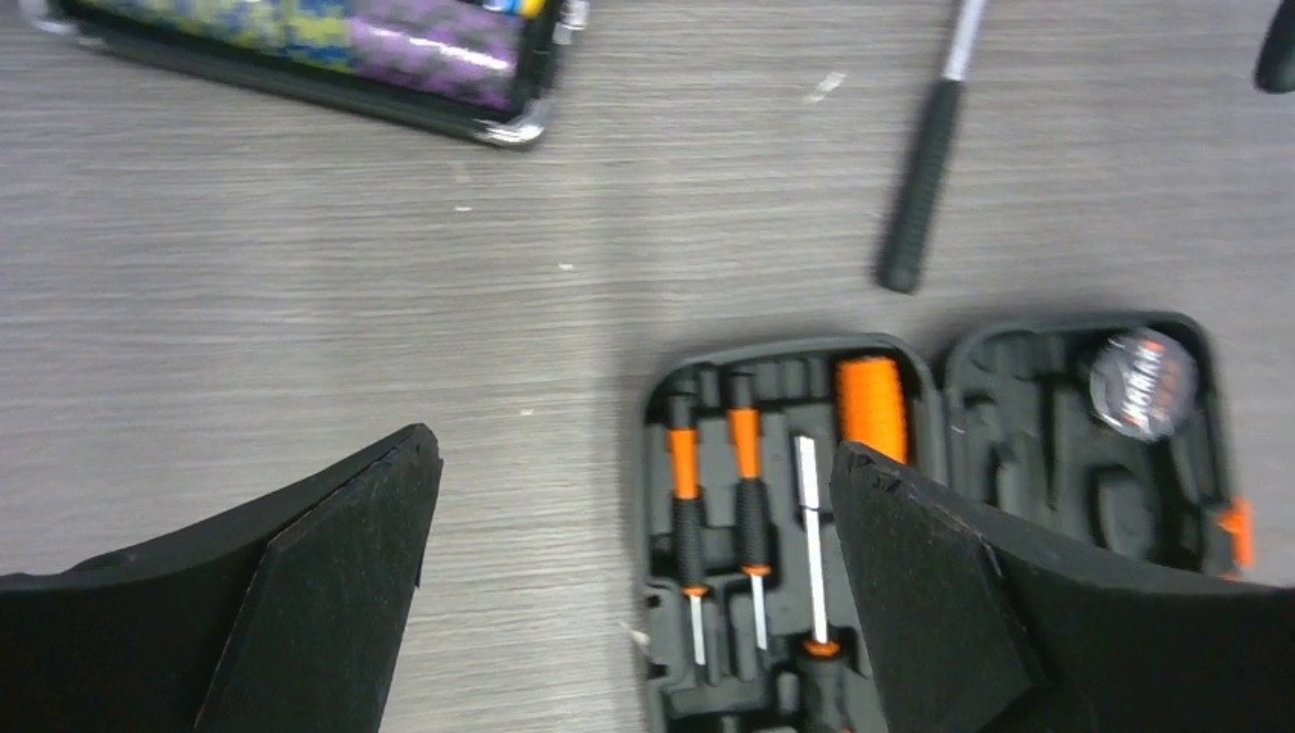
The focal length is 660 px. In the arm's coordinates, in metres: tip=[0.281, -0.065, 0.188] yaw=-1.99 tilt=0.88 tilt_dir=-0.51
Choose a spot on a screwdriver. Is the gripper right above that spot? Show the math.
Screwdriver: pixel (744, 416)
Spot straight below the gripper: (600, 408)
Offset right in the picture: about 0.066 m
Offset up in the picture: about -0.002 m
Picture right, in the arm's axes = (cos(yaw), sin(yaw)) = (cos(-1.99), sin(-1.99)) = (-0.407, -0.913)
Picture up, in the arm's axes = (-sin(yaw), cos(yaw)) = (0.913, -0.407)
Move = offset right * picture right + offset up * picture up = 0.066 * (-0.407, -0.913) + (-0.002) * (0.913, -0.407) = (-0.029, -0.059) m
Goal = tip + move = (0.281, -0.065) + (-0.029, -0.059) = (0.252, -0.124) m
Length of the move = sqrt((-0.029)^2 + (-0.059)^2) = 0.066 m
Lined up (within 0.02 m)? 0.066 >= 0.02, so no
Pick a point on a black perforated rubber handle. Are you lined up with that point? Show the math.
Black perforated rubber handle: pixel (920, 194)
Spot straight below the gripper: (600, 408)
Offset right in the picture: about 0.158 m
Offset up in the picture: about 0.105 m
Picture right, in the arm's axes = (cos(yaw), sin(yaw)) = (cos(-1.99), sin(-1.99)) = (-0.407, -0.913)
Picture up, in the arm's axes = (-sin(yaw), cos(yaw)) = (0.913, -0.407)
Move = offset right * picture right + offset up * picture up = 0.158 * (-0.407, -0.913) + 0.105 * (0.913, -0.407) = (0.032, -0.187) m
Goal = tip + move = (0.281, -0.065) + (0.032, -0.187) = (0.313, -0.252) m
Length of the move = sqrt(0.032^2 + (-0.187)^2) = 0.190 m
Lined up (within 0.02 m)? 0.190 >= 0.02, so no
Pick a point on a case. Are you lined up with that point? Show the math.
Case: pixel (1130, 495)
Spot straight below the gripper: (600, 408)
Offset right in the picture: about 0.269 m
Offset up in the picture: about -0.046 m
Picture right, in the arm's axes = (cos(yaw), sin(yaw)) = (cos(-1.99), sin(-1.99)) = (-0.407, -0.913)
Picture up, in the arm's axes = (-sin(yaw), cos(yaw)) = (0.913, -0.407)
Move = offset right * picture right + offset up * picture up = 0.269 * (-0.407, -0.913) + (-0.046) * (0.913, -0.407) = (-0.151, -0.227) m
Goal = tip + move = (0.281, -0.065) + (-0.151, -0.227) = (0.130, -0.292) m
Length of the move = sqrt((-0.151)^2 + (-0.227)^2) = 0.273 m
Lined up (within 0.02 m)? 0.273 >= 0.02, so no
